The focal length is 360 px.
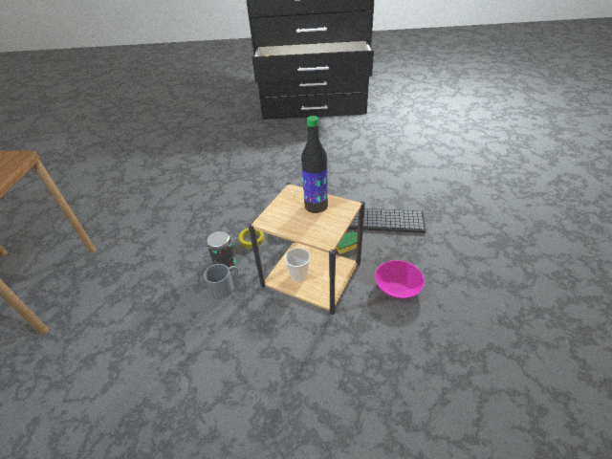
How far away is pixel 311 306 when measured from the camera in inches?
48.60

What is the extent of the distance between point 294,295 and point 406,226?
56.5 centimetres

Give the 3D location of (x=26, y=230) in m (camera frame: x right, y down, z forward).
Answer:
(-1.253, 0.006, 1.611)

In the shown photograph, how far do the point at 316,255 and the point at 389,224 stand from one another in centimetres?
35.0

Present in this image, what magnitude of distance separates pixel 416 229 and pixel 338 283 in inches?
16.87

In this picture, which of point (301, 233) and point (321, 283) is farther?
point (321, 283)

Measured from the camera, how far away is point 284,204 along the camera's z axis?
1184 mm

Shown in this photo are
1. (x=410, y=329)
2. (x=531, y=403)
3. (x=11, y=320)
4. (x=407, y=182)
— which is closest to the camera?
(x=531, y=403)

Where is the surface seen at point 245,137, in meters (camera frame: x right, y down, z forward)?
(-0.364, -0.553, 2.154)

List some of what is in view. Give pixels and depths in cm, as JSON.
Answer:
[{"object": "sponge", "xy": [347, 243], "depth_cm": 140.5}, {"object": "cup", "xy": [297, 259], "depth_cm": 131.7}, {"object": "bowl", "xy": [400, 279], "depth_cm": 129.5}, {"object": "mug", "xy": [218, 274], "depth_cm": 131.1}]

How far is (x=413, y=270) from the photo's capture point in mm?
1289

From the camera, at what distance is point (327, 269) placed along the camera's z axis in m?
1.34

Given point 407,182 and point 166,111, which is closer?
point 407,182

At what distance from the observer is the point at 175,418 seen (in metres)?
0.99

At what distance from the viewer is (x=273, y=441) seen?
932mm

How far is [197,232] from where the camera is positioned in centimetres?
154.3

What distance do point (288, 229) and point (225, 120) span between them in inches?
58.98

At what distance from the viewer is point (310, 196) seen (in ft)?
3.61
